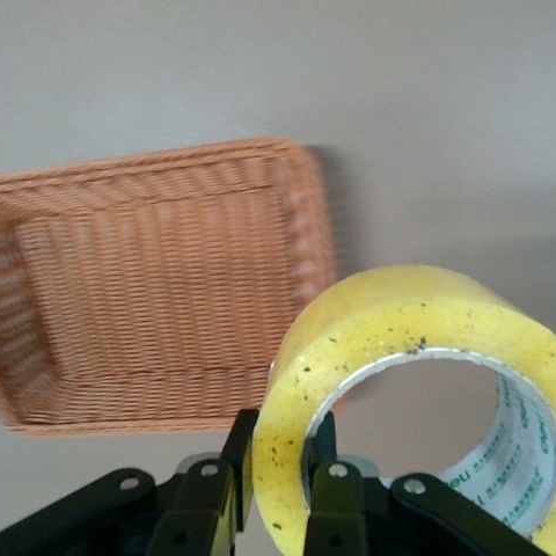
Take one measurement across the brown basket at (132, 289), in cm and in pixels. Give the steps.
Real size ≈ 24.1 cm
Opposite edges: (124, 158), (163, 430)
Size in the image = √((163 − 124)² + (430 − 158)²) = 275 px
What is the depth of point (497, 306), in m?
0.12
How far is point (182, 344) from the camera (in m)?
0.45
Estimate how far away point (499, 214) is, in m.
0.39
